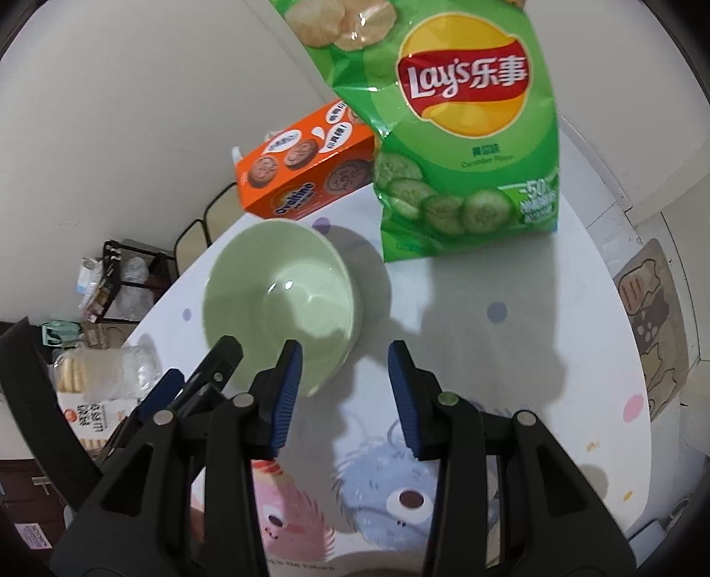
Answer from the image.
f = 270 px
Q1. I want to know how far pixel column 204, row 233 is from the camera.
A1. approx. 37 in

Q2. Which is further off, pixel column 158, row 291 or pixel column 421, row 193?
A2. pixel column 158, row 291

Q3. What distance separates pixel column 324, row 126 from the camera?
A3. approx. 7 in

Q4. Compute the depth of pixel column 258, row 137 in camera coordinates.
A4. approx. 31 in

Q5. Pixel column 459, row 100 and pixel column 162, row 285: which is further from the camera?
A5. pixel column 162, row 285

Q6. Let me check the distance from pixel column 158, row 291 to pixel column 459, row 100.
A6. approx. 43 in

